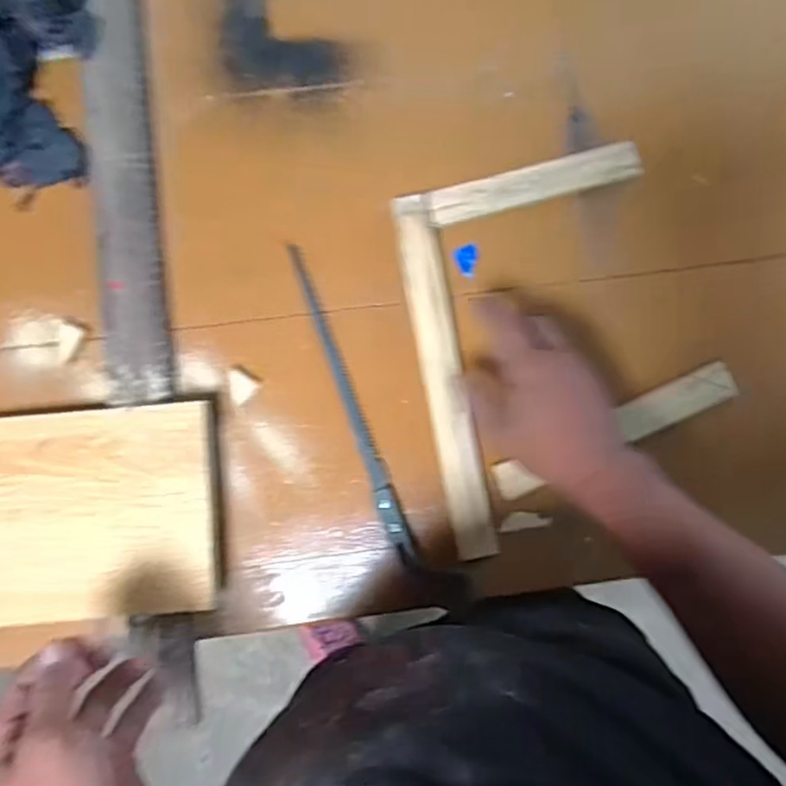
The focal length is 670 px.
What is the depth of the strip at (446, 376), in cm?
54.4
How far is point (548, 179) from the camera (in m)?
0.556
